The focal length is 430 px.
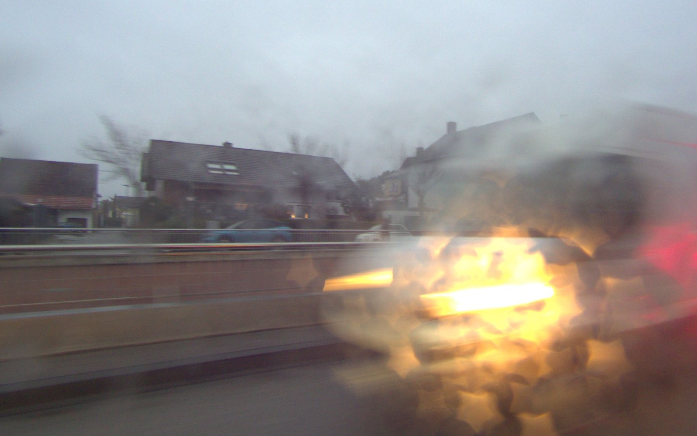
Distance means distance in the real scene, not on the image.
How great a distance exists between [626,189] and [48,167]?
2595 inches

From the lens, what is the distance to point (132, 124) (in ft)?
46.2

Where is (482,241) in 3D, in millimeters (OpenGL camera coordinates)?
(1165, -194, -3794)

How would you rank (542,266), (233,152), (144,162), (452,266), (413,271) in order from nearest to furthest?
(542,266) < (452,266) < (413,271) < (144,162) < (233,152)

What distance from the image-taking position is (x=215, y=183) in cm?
3337

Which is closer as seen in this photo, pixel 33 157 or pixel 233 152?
pixel 233 152

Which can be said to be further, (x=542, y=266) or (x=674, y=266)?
(x=674, y=266)

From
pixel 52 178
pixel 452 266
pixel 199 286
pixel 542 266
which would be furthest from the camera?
pixel 52 178

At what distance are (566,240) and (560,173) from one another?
4.51ft

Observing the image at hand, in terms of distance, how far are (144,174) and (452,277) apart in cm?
1311

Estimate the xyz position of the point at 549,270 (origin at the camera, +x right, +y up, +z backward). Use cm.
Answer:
(147, -37, -320)

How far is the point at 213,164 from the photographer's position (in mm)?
34719

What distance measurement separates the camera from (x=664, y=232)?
3457mm

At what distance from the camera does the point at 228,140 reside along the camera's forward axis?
41.0 metres

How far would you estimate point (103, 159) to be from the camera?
525 inches

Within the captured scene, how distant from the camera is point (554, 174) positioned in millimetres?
4338

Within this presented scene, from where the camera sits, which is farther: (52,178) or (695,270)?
(52,178)

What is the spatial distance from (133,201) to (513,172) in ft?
41.3

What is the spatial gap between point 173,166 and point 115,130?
2.25 m

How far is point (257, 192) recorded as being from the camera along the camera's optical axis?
122ft

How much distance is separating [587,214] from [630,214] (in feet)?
1.09

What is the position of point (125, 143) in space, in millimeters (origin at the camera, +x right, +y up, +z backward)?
(-7120, 2277, -13583)

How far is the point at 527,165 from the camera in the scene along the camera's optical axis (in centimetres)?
456
